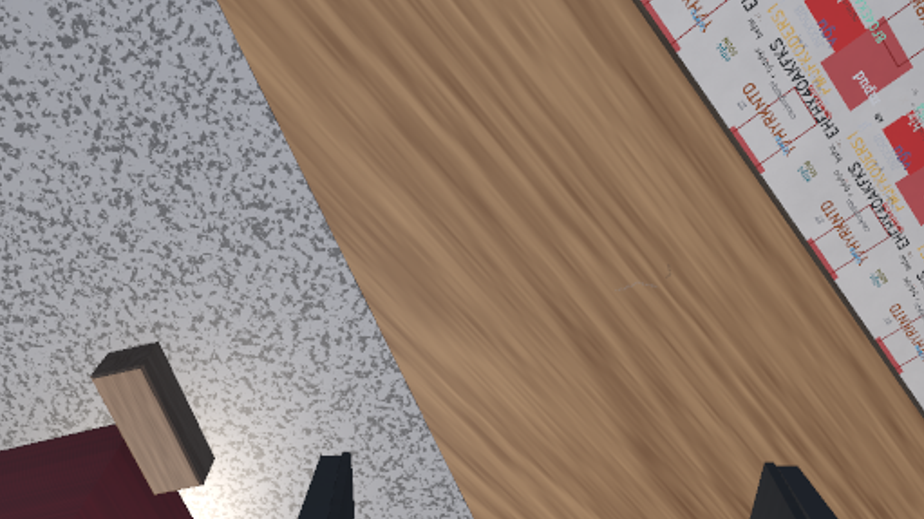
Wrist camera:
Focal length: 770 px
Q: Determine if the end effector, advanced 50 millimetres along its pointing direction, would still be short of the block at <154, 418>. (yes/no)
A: Yes
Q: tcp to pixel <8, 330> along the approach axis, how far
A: 131 millimetres
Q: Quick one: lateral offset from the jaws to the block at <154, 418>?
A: Left by 118 millimetres
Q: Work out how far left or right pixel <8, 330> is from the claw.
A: Left by 171 millimetres
